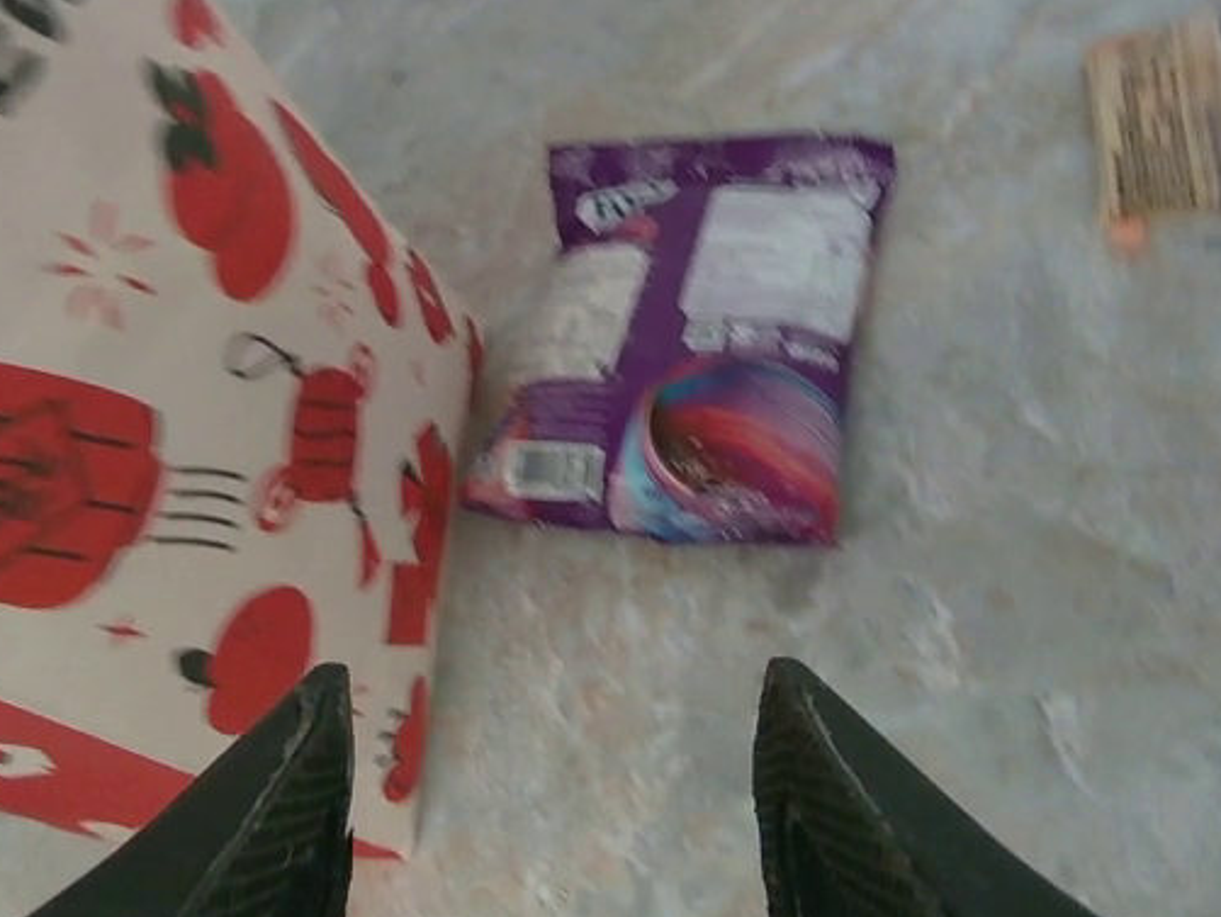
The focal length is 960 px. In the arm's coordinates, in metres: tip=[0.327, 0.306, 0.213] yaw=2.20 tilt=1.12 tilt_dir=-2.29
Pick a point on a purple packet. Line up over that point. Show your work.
Purple packet: at (682, 363)
Spot straight below the gripper: (883, 908)
Gap right in the image ≈ -0.029 m
Gap up in the image ≈ 0.157 m
Image right, in the arm's axes = (cos(yaw), sin(yaw)) = (cos(2.20), sin(2.20)) = (-0.589, 0.808)
Image up, in the arm's axes = (-sin(yaw), cos(yaw)) = (-0.808, -0.589)
Move = gap right * image right + gap up * image up = -0.029 * (-0.589, 0.808) + 0.157 * (-0.808, -0.589) = (-0.110, -0.116) m
Target = tip + move = (0.327, 0.306) + (-0.110, -0.116) = (0.217, 0.190) m
Distance to move = sqrt((-0.110)^2 + (-0.116)^2) = 0.160 m
Lined up before the move (within 0.02 m)? 0.160 >= 0.02, so no
